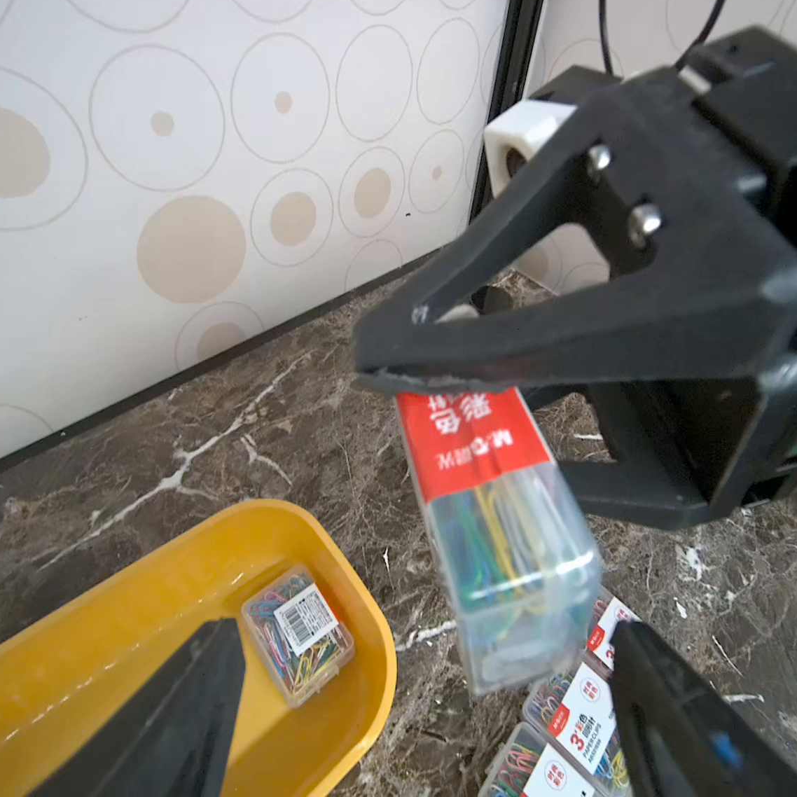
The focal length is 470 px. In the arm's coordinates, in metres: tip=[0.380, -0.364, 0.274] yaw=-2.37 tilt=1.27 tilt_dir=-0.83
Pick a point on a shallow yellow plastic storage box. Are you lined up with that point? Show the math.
Shallow yellow plastic storage box: pixel (2, 722)
Where the gripper would land if lowered straight down: (423, 643)
Offset right in the image ≈ -0.218 m
Offset up in the image ≈ 0.031 m (measured in the arm's xy plane; from this camera angle, the point appears below the landing spot)
Image right, in the arm's axes = (cos(yaw), sin(yaw)) = (cos(-2.37), sin(-2.37)) = (-0.717, -0.697)
Image up, in the arm's axes = (-sin(yaw), cos(yaw)) = (0.697, -0.717)
Move = offset right × image right + offset up × image up = -0.218 × (-0.717, -0.697) + 0.031 × (0.697, -0.717) = (0.178, 0.130) m
Target = tip + move = (0.380, -0.364) + (0.178, 0.130) = (0.558, -0.234) m
Distance to move = √(0.178² + 0.130²) = 0.220 m
Lined up (within 0.02 m)? 0.220 ≥ 0.02, so no
